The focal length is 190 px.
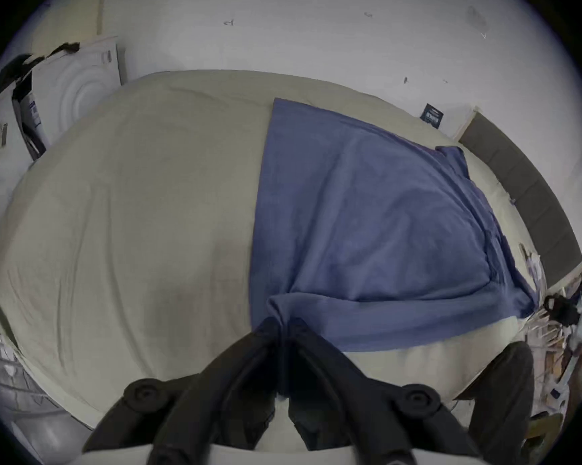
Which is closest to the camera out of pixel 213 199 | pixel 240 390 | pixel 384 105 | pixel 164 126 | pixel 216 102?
pixel 240 390

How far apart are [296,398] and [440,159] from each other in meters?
0.560

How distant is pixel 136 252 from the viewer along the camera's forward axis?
0.456ft

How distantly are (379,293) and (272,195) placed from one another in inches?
5.90

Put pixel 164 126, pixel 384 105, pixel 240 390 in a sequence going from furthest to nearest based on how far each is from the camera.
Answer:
pixel 384 105, pixel 164 126, pixel 240 390

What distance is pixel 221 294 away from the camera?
0.453 feet

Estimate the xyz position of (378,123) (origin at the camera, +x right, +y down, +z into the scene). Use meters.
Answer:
(0.248, -0.309, 0.444)

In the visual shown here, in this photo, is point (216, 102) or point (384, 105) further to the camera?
point (384, 105)

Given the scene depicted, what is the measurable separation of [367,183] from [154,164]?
11.60 inches

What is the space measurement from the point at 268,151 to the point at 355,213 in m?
0.144

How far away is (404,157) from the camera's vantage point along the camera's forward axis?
12.87 inches

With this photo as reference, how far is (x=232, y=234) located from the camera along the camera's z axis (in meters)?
0.169

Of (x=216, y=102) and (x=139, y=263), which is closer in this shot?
(x=139, y=263)

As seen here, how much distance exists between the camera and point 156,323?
11.3cm

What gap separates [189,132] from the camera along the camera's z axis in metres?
0.252

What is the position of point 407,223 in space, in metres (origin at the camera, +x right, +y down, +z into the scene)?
(0.151, -0.012, 0.219)

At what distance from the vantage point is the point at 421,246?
205mm

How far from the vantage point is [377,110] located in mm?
555

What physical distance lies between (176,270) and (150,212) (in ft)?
0.253

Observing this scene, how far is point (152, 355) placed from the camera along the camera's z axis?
0.321ft

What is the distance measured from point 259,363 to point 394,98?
4.252ft

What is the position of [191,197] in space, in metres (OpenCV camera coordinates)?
(-0.107, -0.039, 0.183)

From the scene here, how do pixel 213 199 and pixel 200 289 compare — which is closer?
pixel 200 289
